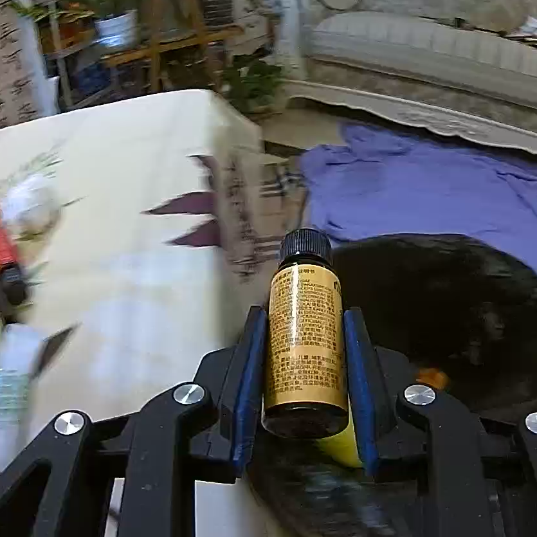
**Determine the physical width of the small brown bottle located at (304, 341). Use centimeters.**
Looks like 2.2 centimeters.

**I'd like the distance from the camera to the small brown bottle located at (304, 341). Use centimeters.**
The camera is 10.5 centimeters from the small brown bottle located at (304, 341).

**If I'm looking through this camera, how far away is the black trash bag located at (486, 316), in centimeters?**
It's about 33.8 centimeters away.

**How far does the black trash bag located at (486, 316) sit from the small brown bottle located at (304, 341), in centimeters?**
Somewhere around 29.3 centimeters.

